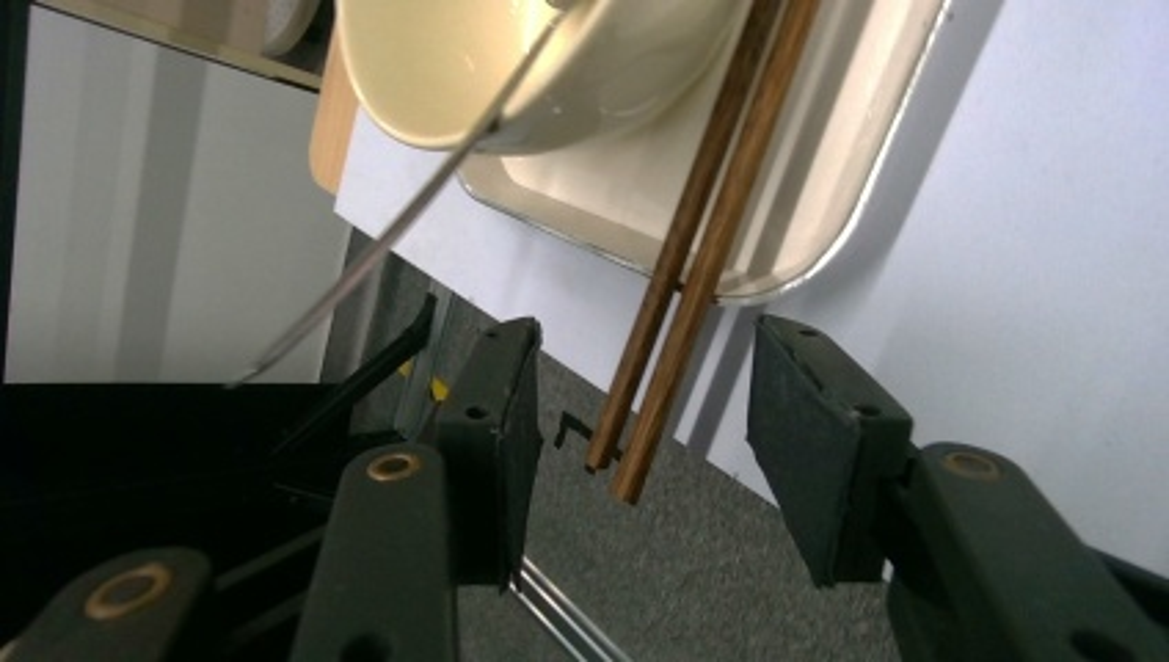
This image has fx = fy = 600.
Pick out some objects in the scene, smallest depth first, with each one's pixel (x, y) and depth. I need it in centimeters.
- brown wooden chopstick: [778, 70], 12.9 cm
- brown wooden chopstick: [690, 208], 14.3 cm
- cream bowl: [425, 70], 17.4 cm
- white tray: [616, 197], 18.8 cm

